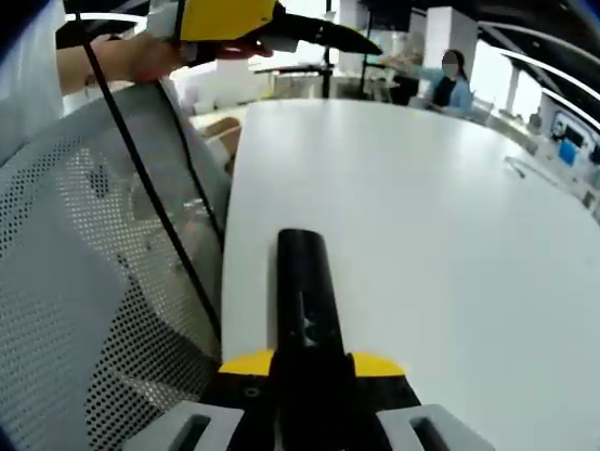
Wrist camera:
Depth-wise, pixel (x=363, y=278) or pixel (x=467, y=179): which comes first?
Pixel (x=363, y=278).
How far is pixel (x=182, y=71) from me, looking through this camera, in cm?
303.2cm.
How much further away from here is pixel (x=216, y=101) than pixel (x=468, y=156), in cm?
315.2cm.
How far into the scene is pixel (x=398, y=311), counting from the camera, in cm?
13.8cm.
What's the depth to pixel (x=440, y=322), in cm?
12.9cm.
